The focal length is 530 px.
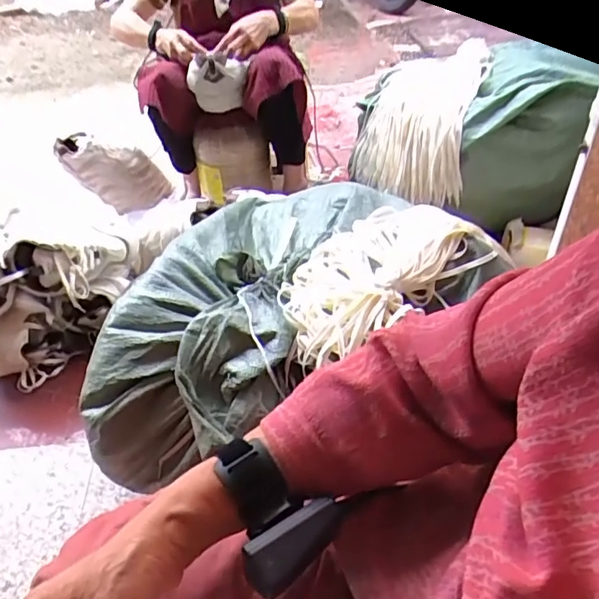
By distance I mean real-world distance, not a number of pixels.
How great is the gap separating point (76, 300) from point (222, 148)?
0.607 meters

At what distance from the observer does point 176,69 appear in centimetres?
130.0

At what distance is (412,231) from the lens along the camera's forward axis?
0.811m

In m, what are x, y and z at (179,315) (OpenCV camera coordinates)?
(-0.176, 0.024, 0.784)

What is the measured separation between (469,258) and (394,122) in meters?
0.690

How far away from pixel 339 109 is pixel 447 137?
1.274 meters

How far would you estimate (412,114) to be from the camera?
1.341 metres

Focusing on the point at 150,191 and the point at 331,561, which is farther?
the point at 150,191

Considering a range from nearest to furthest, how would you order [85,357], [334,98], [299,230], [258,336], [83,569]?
[83,569], [258,336], [299,230], [85,357], [334,98]

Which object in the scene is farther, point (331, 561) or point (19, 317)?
point (19, 317)

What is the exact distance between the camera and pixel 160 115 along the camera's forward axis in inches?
52.03

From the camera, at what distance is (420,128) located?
4.318 ft

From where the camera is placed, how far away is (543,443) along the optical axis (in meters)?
0.249

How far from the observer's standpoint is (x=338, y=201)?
1006mm

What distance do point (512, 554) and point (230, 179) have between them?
1.316 metres

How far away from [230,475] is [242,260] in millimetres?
522

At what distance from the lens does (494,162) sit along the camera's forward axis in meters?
1.248

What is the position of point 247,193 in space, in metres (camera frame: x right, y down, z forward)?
(-0.123, -0.251, 1.261)

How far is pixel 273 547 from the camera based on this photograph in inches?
13.06

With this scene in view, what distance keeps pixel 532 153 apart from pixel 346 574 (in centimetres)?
113.8

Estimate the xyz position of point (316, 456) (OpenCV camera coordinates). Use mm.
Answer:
(11, 106, 358)

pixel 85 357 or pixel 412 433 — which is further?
pixel 85 357

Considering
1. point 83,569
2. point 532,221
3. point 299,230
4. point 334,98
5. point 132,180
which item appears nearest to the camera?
point 83,569
